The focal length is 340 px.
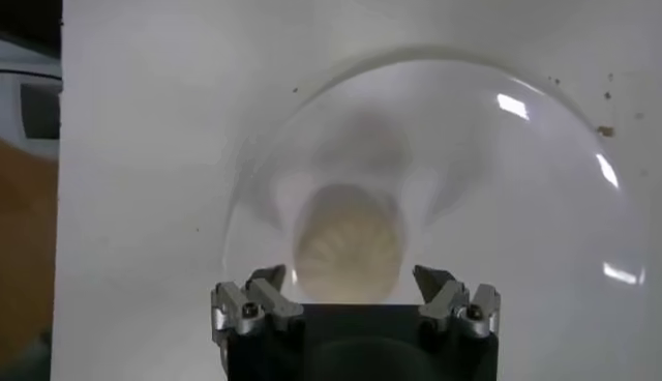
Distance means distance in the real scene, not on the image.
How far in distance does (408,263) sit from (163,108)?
0.756ft

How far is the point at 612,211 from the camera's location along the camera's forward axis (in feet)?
0.87

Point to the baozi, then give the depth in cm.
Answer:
(349, 243), 26.6 cm

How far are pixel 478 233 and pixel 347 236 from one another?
0.350 feet

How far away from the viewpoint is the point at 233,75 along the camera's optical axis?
0.882 feet

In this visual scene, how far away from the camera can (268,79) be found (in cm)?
27.0

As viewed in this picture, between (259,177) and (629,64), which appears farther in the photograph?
(629,64)

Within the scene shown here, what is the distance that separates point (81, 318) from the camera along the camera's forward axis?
0.27 meters

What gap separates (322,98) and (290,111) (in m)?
0.03

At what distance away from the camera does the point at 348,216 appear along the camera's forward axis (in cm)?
26.6

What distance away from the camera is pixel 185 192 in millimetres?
268

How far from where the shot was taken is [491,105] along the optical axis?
0.824 ft

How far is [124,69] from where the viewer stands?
26.7 centimetres

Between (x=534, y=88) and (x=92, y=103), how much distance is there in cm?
34.1

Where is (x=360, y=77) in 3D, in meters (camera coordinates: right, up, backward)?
(0.019, 0.085, -0.250)

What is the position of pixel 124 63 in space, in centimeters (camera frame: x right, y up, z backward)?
(-16.7, 10.2, -26.7)

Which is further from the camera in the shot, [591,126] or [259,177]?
[591,126]
